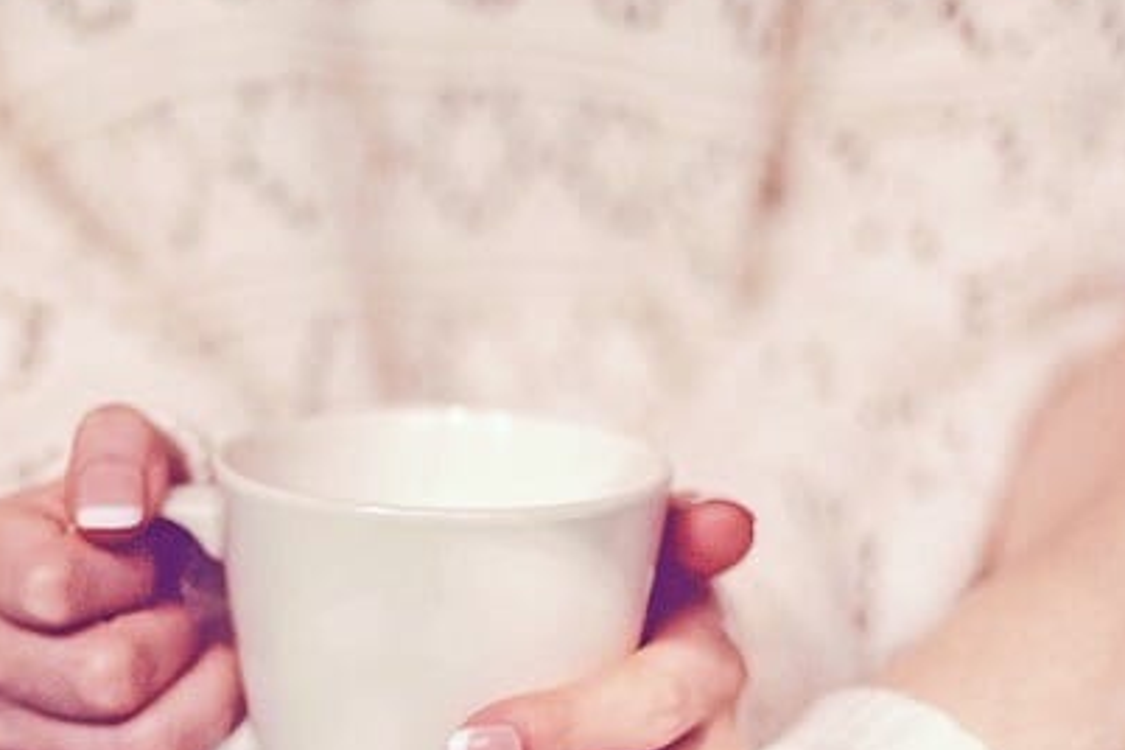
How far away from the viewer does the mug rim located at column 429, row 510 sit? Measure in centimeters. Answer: 56.3 centimeters.
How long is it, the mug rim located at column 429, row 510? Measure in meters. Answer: 0.088 meters.
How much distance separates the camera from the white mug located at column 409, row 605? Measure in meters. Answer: 0.578 meters.
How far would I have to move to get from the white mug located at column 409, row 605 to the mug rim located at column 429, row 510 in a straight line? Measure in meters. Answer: 0.023 meters.
